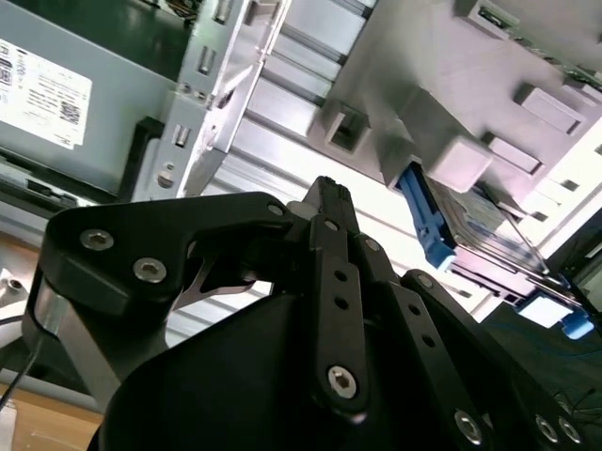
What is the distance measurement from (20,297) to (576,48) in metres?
0.604

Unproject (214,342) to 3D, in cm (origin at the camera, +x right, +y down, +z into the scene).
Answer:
(-1.6, 2.2, 6.9)

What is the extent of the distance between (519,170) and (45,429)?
1090mm

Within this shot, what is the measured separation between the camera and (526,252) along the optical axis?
26.4 centimetres

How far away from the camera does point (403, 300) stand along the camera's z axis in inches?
3.81

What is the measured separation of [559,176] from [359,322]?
0.370m

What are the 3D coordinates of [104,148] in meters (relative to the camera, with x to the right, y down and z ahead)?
(-0.105, -0.040, 0.200)

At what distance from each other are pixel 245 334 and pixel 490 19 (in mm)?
299

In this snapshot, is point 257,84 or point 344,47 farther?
point 257,84

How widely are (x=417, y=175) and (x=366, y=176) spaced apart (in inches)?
2.81

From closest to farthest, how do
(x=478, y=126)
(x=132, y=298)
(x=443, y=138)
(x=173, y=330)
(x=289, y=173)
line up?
(x=132, y=298) → (x=443, y=138) → (x=478, y=126) → (x=289, y=173) → (x=173, y=330)

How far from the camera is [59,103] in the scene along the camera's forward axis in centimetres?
18.8

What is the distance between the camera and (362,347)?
0.241 feet

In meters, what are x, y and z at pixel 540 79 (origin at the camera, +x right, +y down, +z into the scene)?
(0.199, -0.119, 0.305)

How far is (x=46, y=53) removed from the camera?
176 millimetres

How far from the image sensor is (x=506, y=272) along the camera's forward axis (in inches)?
9.00

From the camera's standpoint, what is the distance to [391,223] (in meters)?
0.396

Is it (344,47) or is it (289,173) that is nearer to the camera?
(344,47)

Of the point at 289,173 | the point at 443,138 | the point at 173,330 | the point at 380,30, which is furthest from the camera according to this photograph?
the point at 173,330

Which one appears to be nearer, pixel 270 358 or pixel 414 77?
pixel 270 358

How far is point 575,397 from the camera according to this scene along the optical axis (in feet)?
5.876

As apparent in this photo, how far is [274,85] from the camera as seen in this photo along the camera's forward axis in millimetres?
330

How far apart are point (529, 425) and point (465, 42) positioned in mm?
301
